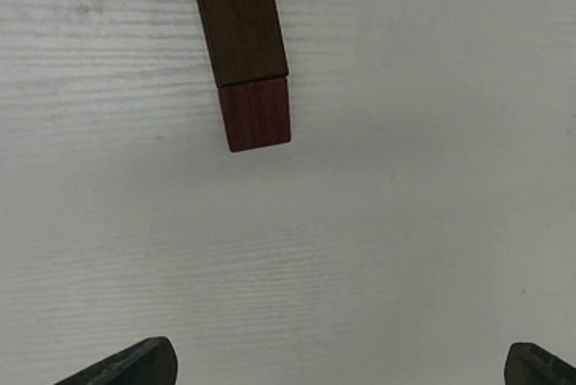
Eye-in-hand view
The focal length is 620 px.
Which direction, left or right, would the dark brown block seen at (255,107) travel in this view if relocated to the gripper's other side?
Right.
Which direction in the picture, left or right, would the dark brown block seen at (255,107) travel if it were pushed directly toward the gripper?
Right.
